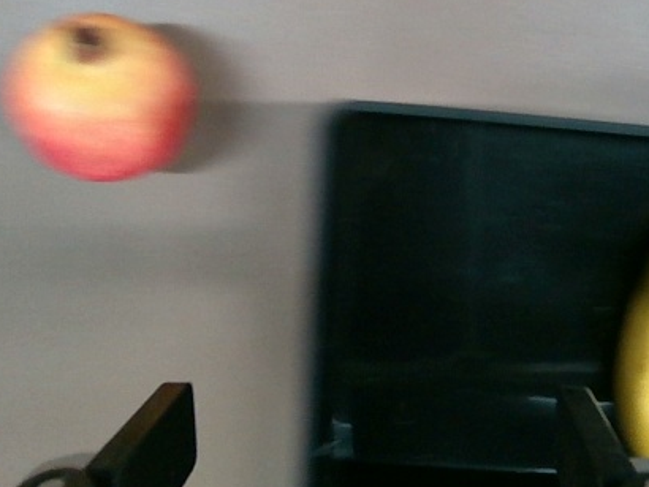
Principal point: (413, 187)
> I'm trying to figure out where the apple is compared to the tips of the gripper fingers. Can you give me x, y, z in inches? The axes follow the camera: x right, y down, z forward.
(-4.9, -4.0, 3.7)
